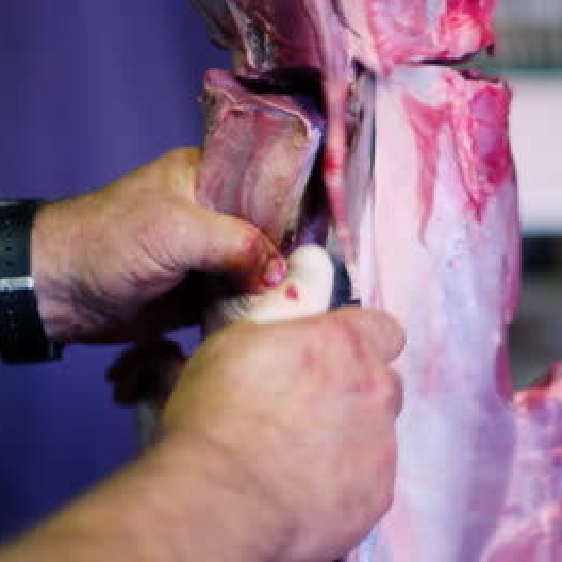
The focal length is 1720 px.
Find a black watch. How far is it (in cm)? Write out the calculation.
Pixel: (13, 286)
Endpoints: (5, 201), (22, 362)
Apparent span = sqrt((22 - 5)**2 + (362 - 201)**2) = 162 px
True span ~ 6.8 cm
Distance from the camera = focal length * true span / apparent span = 1720 * 6.8 / 162 = 72.2 cm
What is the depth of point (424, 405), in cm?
68.3
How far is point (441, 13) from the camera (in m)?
0.645
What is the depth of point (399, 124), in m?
0.663
